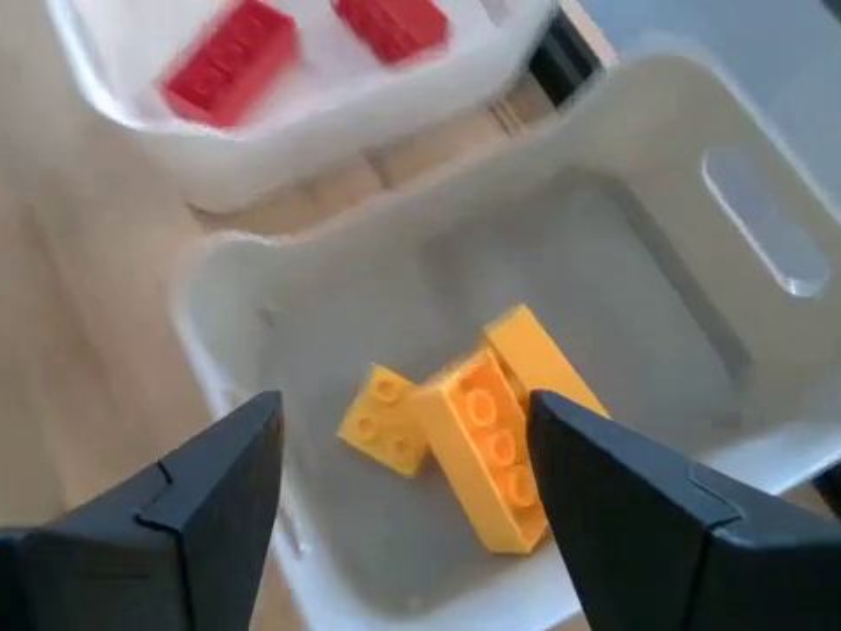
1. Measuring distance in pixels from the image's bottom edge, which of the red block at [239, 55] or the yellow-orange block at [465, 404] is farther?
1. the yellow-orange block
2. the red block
2. the red block
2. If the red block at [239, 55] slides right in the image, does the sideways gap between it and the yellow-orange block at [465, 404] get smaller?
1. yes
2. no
1. yes
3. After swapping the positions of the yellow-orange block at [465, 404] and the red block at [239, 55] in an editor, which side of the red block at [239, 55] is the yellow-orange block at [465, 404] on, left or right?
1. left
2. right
1. left
